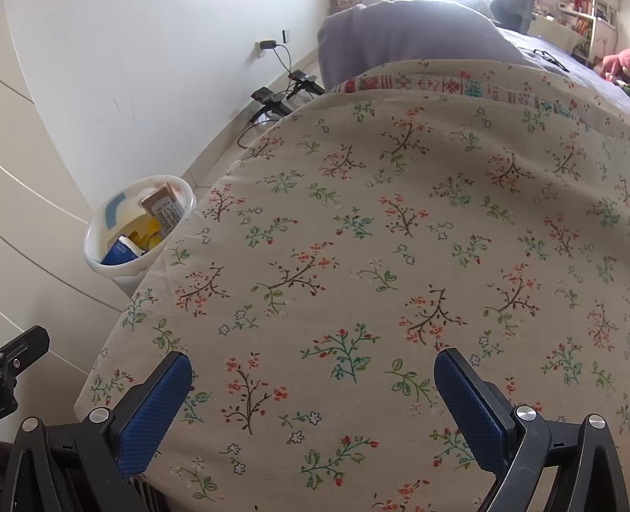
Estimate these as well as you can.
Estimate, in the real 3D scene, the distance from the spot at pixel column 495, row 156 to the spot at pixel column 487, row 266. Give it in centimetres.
Around 12.0 centimetres

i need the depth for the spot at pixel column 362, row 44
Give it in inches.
Around 10.8 inches

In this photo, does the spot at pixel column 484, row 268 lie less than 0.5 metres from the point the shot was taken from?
Yes

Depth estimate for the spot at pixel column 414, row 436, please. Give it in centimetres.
Around 16.1 centimetres

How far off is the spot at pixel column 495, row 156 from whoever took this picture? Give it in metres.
Around 0.242 metres

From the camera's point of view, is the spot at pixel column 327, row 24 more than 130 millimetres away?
Yes

